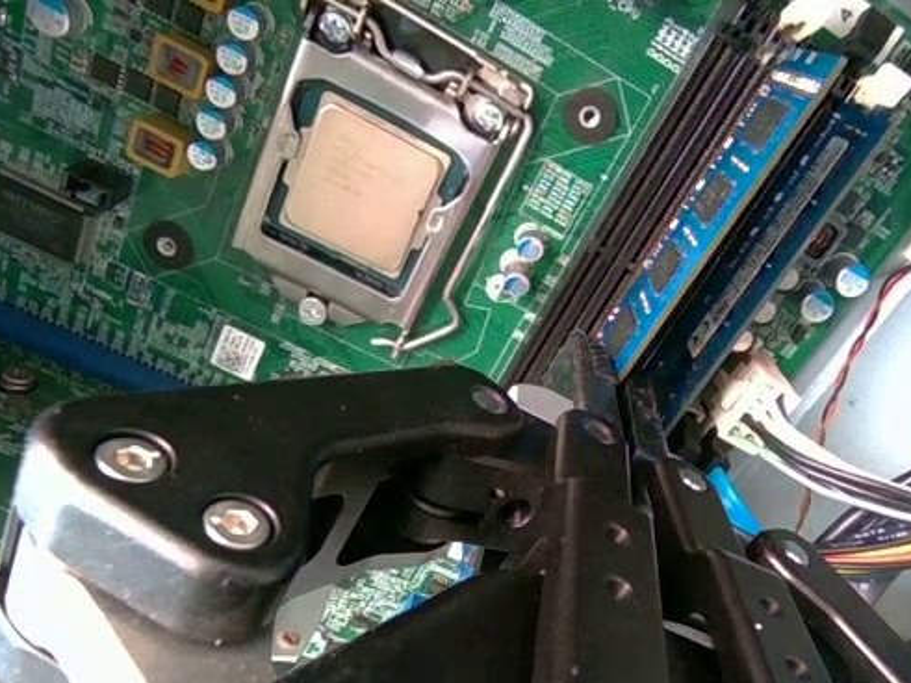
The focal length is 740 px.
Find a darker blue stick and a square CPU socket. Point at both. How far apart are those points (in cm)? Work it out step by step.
Darker blue stick: pixel (796, 231), depth ≈ 14.8 cm
Square CPU socket: pixel (362, 177), depth ≈ 16.3 cm
Difference in the image plane ≈ 9.3 cm
Depth difference = 16.3 - 14.8 = 1.5 cm
Straight-line distance = sqrt(difference in the image plane^2 + depth difference^2) = sqrt(9.3^2 + 1.5^2) = 9.4 cm
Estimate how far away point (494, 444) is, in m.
0.112
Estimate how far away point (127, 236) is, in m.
0.174
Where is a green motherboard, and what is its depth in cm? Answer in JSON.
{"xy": [64, 93], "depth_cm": 15.8}
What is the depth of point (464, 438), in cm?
10.8
